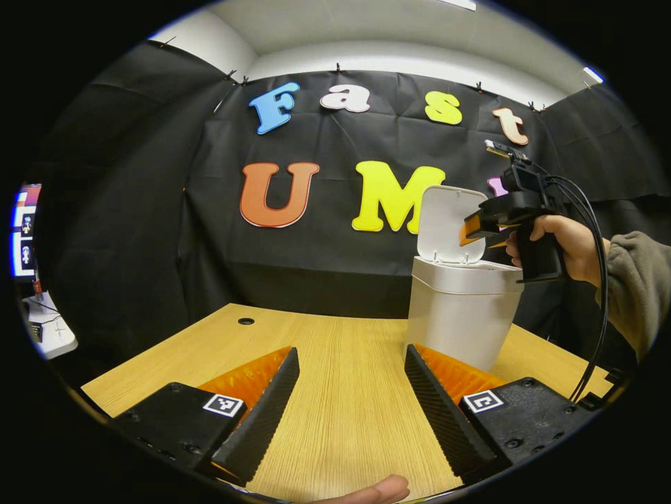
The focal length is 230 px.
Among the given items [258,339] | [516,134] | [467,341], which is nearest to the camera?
[467,341]

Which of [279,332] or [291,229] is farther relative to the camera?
[291,229]

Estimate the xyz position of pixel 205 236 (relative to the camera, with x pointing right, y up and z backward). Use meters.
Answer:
(-0.476, 0.064, -0.720)

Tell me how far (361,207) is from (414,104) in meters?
0.631

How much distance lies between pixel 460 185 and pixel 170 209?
113.1 cm

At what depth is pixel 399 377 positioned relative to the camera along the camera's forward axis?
355mm

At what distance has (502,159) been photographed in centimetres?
69.4

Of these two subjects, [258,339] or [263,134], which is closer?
[258,339]

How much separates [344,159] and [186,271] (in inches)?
29.48

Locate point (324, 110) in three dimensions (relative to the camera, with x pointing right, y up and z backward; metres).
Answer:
(-0.058, 0.664, -0.751)

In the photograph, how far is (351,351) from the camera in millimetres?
465

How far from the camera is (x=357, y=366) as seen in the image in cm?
39.9

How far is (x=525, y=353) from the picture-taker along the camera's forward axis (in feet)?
1.189

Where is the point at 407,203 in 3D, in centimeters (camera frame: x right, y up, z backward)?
(25.4, 19.8, -74.7)

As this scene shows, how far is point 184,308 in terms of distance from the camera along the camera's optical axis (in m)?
0.704

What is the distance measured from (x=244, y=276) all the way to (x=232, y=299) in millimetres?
120

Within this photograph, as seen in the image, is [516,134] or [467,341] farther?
[516,134]

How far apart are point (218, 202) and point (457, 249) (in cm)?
78.6

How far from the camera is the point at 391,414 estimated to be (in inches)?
9.75

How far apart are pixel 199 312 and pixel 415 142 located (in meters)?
1.131

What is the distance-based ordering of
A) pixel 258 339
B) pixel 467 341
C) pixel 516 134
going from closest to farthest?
pixel 467 341, pixel 258 339, pixel 516 134

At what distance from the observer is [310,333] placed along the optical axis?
55.2cm

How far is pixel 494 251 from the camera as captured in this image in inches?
28.55
